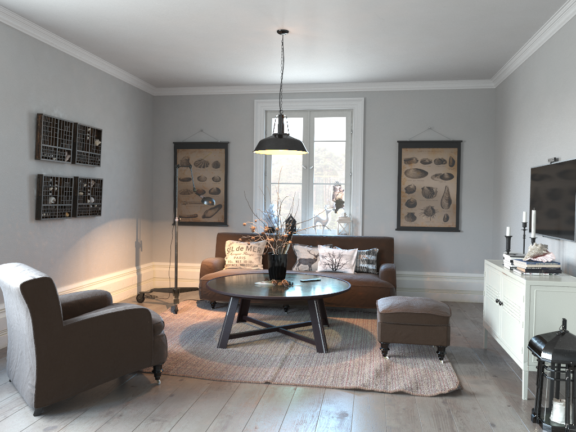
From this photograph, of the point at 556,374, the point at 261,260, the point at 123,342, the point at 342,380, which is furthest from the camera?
the point at 261,260

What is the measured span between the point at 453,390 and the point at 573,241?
142 centimetres

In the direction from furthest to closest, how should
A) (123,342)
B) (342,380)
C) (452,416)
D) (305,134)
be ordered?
(305,134) → (342,380) → (123,342) → (452,416)

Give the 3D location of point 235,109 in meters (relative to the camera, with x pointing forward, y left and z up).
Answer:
(6.68, 0.70, 1.38)

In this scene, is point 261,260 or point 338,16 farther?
point 261,260

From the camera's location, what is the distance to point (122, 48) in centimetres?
501

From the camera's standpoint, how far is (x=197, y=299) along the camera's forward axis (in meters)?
6.14

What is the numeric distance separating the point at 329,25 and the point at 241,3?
850 mm

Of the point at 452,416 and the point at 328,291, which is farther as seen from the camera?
the point at 328,291

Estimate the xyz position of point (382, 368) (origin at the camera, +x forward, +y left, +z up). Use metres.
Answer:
(3.61, -0.68, -1.13)

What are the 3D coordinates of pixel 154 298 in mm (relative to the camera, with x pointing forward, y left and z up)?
(6161, 1650, -1058)

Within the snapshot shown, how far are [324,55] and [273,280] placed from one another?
7.91 ft

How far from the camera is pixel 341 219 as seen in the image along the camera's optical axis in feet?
20.7

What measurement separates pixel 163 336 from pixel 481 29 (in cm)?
361

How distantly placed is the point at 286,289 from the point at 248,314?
1.30m

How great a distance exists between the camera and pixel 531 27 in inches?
167

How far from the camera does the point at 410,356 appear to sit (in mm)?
3944

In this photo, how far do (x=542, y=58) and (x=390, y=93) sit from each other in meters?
2.13

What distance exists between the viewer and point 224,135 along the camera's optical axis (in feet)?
22.0

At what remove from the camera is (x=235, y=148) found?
669cm

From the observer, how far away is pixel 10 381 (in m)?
3.33

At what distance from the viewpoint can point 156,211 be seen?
6902mm

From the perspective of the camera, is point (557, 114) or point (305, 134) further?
point (305, 134)
